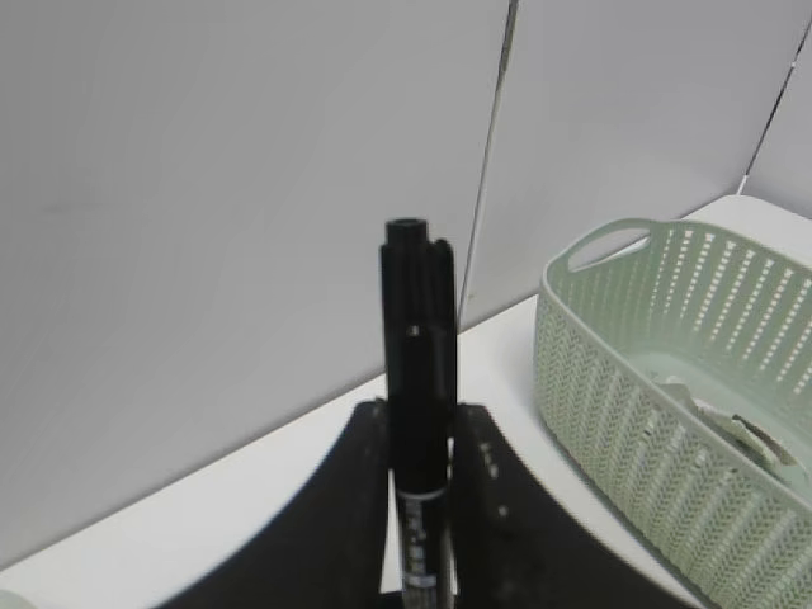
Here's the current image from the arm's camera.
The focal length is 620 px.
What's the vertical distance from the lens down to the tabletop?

10.5 in

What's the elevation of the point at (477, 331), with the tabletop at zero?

0.0 in

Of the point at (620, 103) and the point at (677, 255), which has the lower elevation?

the point at (677, 255)

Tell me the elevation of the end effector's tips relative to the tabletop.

6.6 in

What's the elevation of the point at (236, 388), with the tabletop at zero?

1.6 in

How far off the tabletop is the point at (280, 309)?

3.0 in

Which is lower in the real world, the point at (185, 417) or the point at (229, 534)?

the point at (229, 534)

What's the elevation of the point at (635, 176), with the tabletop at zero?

2.8 in

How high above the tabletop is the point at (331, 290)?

3.0 in

